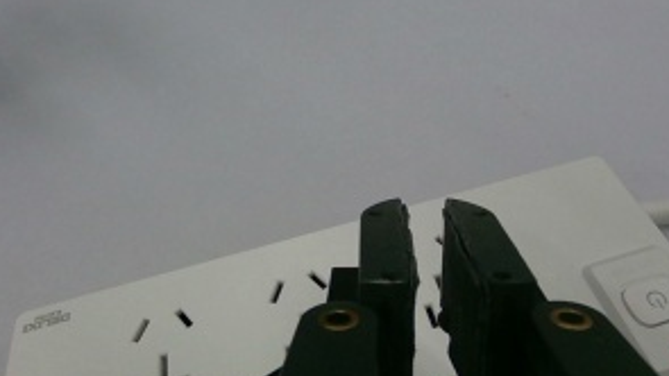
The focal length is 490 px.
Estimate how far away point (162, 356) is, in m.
0.147
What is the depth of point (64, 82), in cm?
27.6
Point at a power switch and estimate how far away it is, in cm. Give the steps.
Pixel: (656, 297)
Endpoints: (646, 279), (666, 320)
Size in the image = √((666 − 646)² + (320 − 279)²) = 46 px
True size ≈ 1.3 cm
Depth = focal length × true size ÷ size in the image = 490 × 1.3 ÷ 46 = 13.8 cm
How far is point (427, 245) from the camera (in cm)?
16.4
